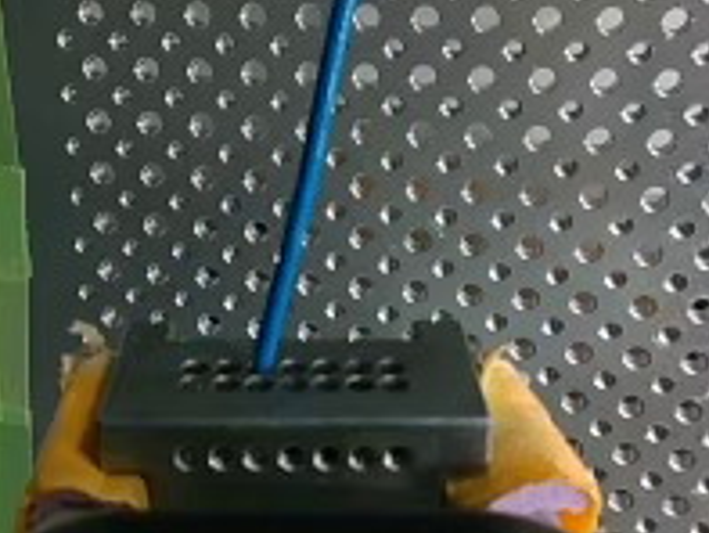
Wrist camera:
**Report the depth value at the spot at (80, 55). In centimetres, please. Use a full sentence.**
The camera sees the spot at (80, 55) at a depth of 39.0 cm.

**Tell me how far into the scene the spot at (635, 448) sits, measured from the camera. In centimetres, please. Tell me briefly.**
The spot at (635, 448) is at a depth of 42.0 cm.

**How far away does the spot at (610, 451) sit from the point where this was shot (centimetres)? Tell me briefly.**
The depth of the spot at (610, 451) is 42.0 cm.

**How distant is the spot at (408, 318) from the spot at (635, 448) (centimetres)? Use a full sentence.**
The spot at (635, 448) and the spot at (408, 318) are 9.9 cm apart.

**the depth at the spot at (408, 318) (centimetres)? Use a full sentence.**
The photo places the spot at (408, 318) at a depth of 41.1 cm.

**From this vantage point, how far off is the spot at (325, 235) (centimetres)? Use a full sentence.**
The distance from the camera to the spot at (325, 235) is 40.3 cm.

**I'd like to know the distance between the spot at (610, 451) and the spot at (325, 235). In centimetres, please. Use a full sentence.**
The vector from the spot at (610, 451) to the spot at (325, 235) has a length of 13.6 cm.

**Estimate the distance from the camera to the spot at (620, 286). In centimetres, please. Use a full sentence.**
The spot at (620, 286) has a depth from the camera of 39.6 cm.

